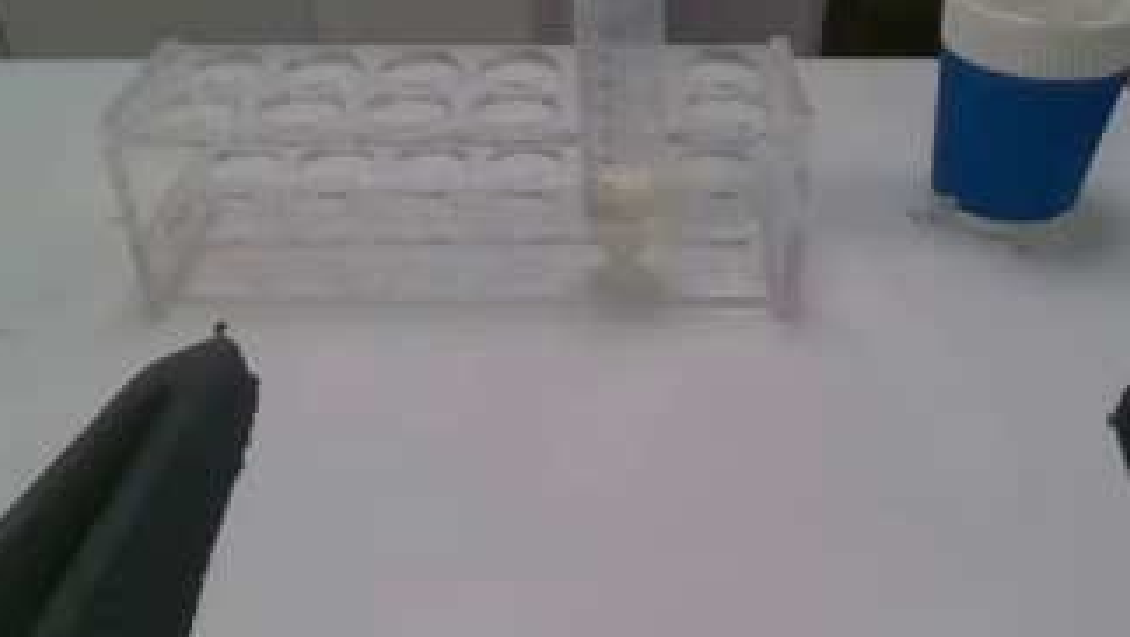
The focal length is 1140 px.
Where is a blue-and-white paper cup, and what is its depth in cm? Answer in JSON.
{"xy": [1030, 71], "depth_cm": 40.8}
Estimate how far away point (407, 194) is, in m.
0.394
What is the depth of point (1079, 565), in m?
0.316
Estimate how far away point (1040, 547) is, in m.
0.321
